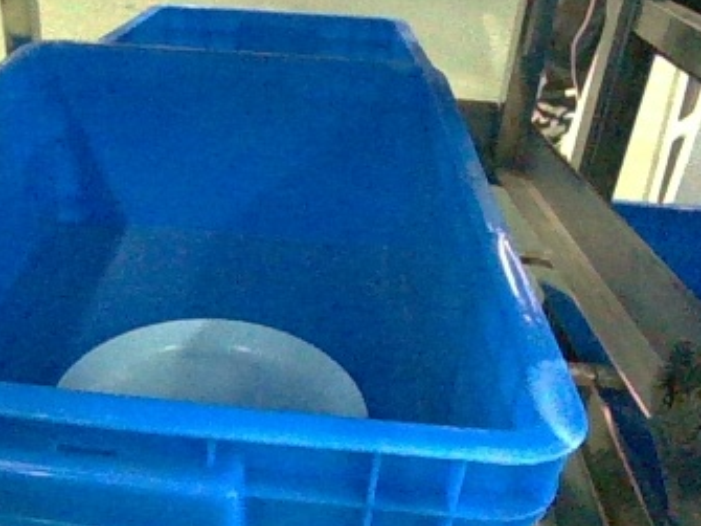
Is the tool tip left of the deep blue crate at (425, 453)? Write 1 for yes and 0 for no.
1
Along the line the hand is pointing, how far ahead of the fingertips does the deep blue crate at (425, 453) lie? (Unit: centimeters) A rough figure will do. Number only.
10
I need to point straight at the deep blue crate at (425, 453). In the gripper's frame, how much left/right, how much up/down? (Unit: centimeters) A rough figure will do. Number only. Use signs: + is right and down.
5, 13
